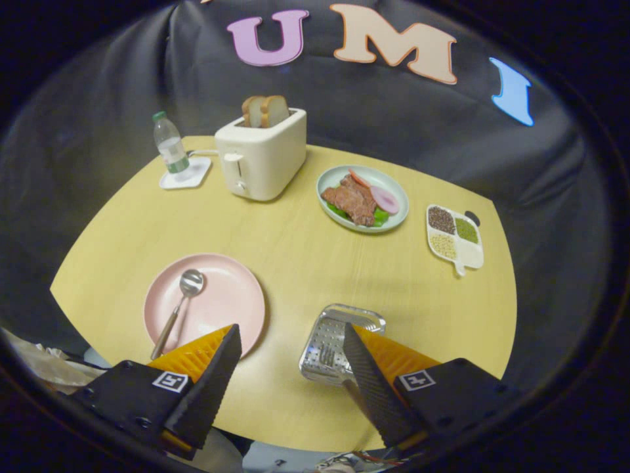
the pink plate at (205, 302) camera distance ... 11 in
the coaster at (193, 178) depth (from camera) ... 18 in
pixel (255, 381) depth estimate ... 9 in
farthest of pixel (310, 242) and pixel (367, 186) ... Pixel (367, 186)
